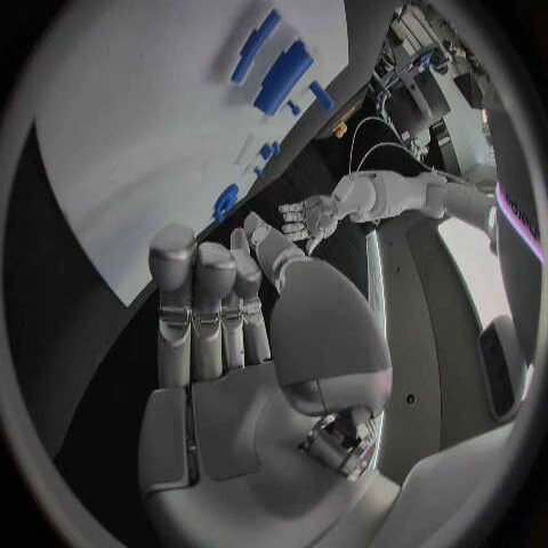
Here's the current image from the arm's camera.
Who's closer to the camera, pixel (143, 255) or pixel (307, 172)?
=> Pixel (143, 255).
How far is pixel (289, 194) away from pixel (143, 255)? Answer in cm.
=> 140.9 centimetres.
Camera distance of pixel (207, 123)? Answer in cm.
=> 10.6 centimetres.
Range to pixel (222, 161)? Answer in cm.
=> 18.1 centimetres.
